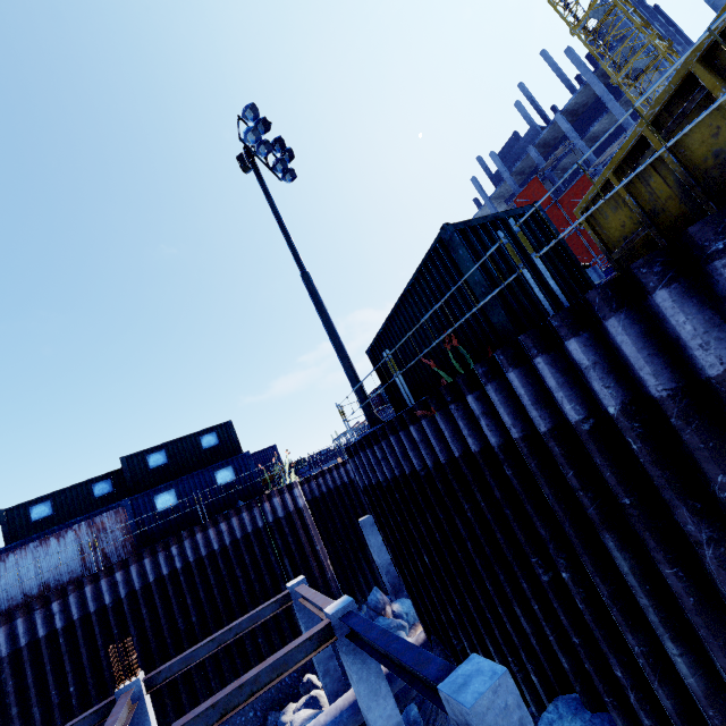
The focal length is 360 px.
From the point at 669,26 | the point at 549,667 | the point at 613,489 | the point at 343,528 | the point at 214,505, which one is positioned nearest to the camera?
the point at 613,489

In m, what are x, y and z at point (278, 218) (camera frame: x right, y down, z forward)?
(-2.93, -5.02, 12.60)

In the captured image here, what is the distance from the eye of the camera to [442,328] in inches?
307

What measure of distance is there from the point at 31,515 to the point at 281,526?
14.4 m

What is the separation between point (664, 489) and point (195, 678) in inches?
689

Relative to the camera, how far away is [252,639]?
49.3 ft

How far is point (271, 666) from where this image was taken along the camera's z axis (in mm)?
7391

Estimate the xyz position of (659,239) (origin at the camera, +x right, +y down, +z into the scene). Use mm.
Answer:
(4092, -1698, 5008)

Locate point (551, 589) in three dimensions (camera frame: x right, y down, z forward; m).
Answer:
(2.90, 3.47, 5.57)

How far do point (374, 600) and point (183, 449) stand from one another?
44.0 feet

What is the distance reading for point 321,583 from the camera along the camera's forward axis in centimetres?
1666

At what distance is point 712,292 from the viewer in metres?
3.19

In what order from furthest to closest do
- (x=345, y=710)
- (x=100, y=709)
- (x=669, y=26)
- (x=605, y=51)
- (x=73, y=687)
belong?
(x=669, y=26) → (x=605, y=51) → (x=73, y=687) → (x=100, y=709) → (x=345, y=710)

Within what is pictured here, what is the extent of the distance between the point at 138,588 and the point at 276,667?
10211 millimetres

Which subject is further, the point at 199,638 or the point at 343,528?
the point at 343,528

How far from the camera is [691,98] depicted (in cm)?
391

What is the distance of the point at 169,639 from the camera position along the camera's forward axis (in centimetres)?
1402

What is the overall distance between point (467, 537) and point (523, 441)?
2.87 metres

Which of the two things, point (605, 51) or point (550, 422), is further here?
point (605, 51)

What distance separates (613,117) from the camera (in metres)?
37.2

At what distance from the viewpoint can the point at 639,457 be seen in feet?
13.0

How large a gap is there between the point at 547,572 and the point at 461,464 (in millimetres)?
2004

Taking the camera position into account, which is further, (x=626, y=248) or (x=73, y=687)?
(x=73, y=687)
